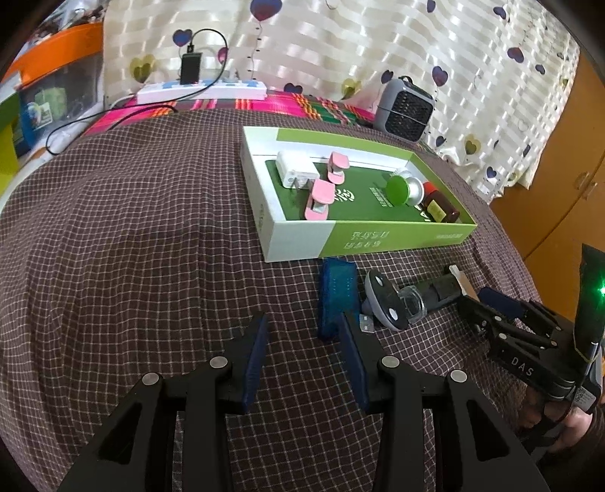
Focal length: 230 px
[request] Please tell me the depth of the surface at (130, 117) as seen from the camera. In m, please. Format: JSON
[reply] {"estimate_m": 0.248}
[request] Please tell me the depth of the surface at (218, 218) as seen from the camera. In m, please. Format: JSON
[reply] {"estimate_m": 0.165}
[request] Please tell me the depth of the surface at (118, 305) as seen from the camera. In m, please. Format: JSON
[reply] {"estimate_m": 0.107}
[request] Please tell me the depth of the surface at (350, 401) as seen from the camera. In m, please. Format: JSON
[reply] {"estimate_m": 0.111}
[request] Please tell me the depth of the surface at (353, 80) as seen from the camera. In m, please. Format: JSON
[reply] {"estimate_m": 0.437}
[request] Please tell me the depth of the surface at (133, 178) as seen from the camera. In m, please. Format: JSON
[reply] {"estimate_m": 0.166}
